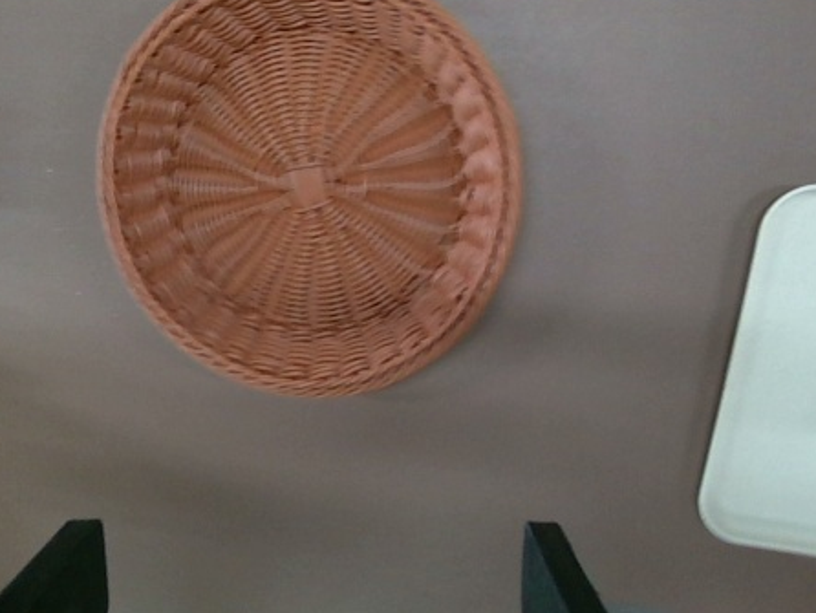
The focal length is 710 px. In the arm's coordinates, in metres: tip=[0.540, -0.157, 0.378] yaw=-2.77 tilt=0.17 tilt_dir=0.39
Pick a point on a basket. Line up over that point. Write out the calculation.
Basket: at (310, 172)
Going straight down, the gripper lands at: (438, 295)
Error right in the picture: about -0.093 m
Error up in the picture: about 0.087 m
Picture right, in the arm's axes = (cos(yaw), sin(yaw)) = (cos(-2.77), sin(-2.77)) = (-0.932, -0.363)
Picture up, in the arm's axes = (-sin(yaw), cos(yaw)) = (0.363, -0.932)
Move = error right * picture right + error up * picture up = -0.093 * (-0.932, -0.363) + 0.087 * (0.363, -0.932) = (0.118, -0.047) m
Target = tip + move = (0.540, -0.157) + (0.118, -0.047) = (0.658, -0.204) m
Length of the move = sqrt(0.118^2 + (-0.047)^2) = 0.127 m
Lined up already (within 0.02 m)? 0.127 >= 0.02, so no
